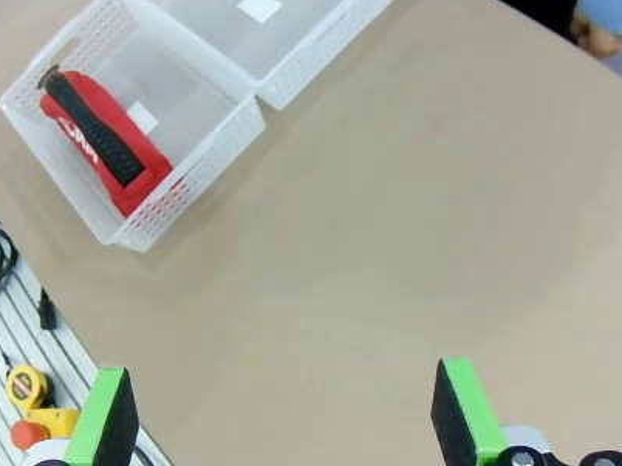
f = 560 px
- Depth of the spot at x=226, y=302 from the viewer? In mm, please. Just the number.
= 547
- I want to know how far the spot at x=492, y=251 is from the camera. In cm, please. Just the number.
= 50
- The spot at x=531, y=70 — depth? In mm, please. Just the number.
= 546
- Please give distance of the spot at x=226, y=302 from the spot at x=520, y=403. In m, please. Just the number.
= 0.29
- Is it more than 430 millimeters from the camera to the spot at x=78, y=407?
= yes
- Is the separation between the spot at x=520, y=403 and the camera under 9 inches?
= no
